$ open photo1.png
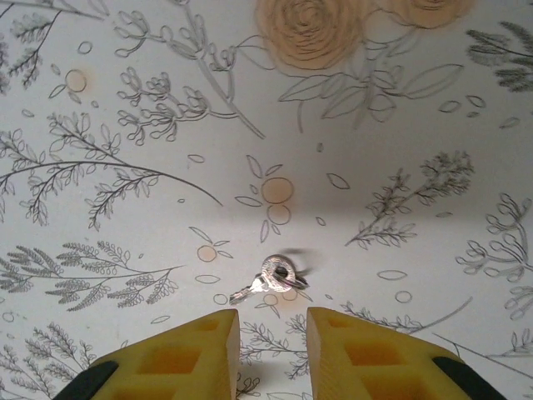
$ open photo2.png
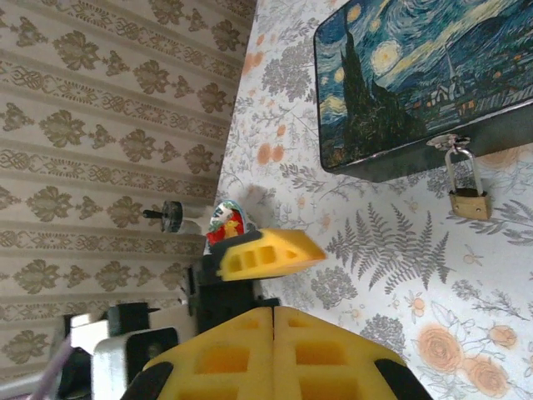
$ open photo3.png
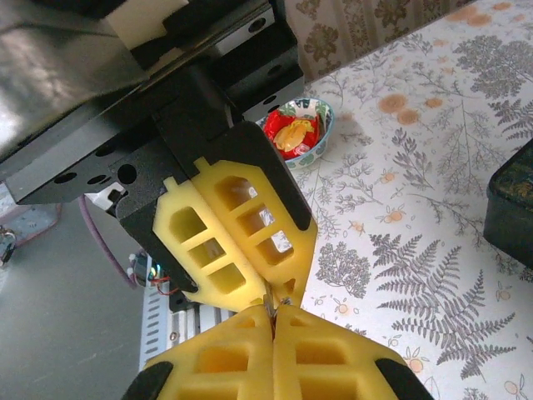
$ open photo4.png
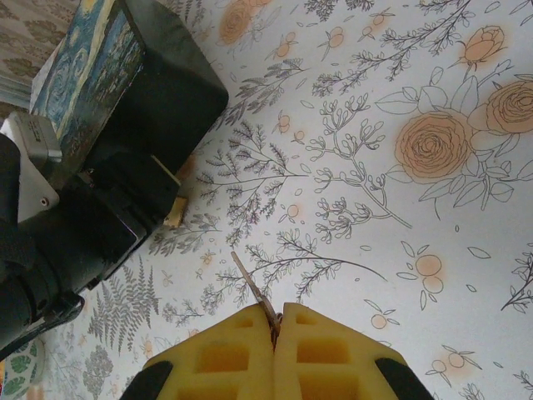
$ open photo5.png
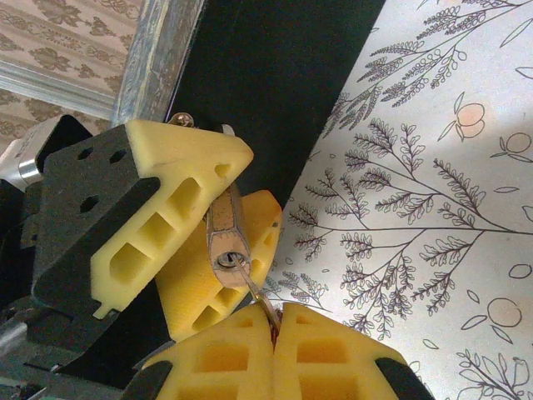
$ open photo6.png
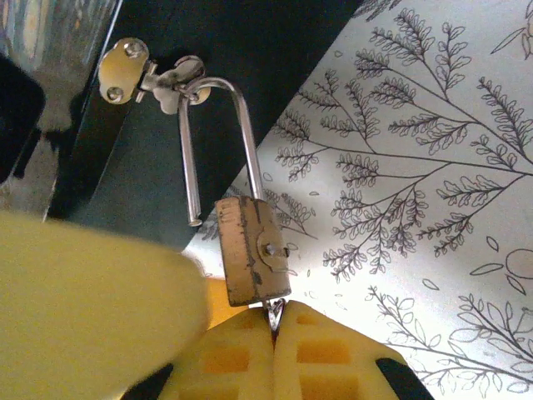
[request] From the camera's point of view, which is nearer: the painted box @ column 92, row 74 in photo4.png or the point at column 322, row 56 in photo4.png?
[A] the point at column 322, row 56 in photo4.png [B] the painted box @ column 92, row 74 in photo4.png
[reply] A
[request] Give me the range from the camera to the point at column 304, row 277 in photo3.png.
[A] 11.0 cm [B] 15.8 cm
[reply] A
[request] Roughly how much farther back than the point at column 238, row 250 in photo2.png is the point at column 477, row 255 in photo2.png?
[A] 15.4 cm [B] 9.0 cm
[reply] B
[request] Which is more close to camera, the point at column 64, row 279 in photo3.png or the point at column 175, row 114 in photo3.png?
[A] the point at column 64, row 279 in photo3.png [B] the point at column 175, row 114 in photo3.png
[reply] B
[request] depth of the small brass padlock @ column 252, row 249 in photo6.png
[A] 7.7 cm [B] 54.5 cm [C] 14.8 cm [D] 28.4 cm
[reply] A
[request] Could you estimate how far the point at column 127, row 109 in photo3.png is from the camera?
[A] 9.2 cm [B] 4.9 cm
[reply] A
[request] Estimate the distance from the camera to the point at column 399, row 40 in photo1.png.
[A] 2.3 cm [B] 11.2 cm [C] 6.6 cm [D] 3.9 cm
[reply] B
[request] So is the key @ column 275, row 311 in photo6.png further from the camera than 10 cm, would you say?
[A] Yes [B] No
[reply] B
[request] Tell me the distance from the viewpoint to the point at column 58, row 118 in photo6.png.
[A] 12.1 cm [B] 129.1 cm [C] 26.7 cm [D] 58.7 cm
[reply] A
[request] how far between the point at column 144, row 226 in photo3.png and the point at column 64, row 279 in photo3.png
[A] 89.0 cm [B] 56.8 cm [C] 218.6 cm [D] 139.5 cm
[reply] B
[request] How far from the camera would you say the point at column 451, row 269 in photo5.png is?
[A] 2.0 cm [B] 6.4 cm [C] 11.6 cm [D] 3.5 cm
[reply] C
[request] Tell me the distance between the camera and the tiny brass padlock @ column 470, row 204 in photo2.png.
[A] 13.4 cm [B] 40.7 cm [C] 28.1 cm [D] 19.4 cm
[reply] C
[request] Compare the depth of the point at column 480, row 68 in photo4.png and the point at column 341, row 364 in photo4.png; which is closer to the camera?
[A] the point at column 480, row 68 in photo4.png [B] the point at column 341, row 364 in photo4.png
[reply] B
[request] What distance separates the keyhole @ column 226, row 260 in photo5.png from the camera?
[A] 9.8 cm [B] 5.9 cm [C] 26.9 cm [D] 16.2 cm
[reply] A
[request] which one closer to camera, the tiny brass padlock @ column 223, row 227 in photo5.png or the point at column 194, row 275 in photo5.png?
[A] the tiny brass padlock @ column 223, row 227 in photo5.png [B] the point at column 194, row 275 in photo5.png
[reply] A
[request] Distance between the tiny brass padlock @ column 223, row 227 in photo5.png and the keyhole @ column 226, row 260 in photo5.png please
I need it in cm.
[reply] 1.2 cm
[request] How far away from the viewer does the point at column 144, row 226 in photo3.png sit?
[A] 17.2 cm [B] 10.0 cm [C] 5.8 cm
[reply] B
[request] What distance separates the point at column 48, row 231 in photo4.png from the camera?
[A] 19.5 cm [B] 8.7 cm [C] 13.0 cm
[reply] A
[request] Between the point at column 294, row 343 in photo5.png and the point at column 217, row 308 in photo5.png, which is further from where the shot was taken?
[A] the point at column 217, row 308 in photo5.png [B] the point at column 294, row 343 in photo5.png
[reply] A
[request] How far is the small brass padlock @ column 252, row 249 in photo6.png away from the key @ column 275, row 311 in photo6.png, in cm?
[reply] 2.0 cm
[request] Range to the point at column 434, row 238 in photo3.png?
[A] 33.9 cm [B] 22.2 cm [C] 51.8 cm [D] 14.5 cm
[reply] A
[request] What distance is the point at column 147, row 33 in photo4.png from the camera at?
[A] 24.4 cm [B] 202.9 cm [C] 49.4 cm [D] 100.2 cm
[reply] A
